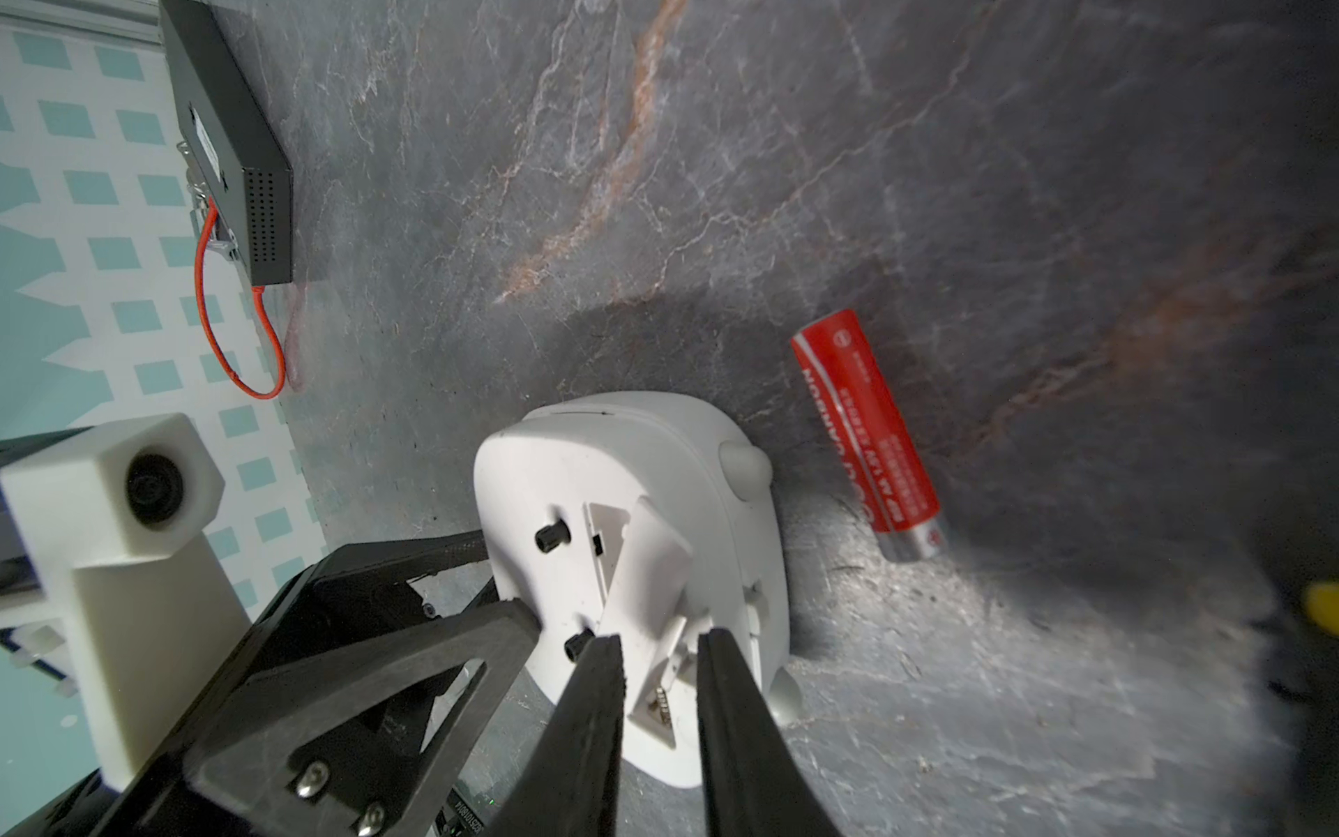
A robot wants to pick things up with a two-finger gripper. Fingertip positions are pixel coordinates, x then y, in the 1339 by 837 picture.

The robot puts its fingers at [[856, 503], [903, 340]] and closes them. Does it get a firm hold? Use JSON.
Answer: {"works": false, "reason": "slips"}

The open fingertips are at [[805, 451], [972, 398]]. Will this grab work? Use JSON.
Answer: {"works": true}

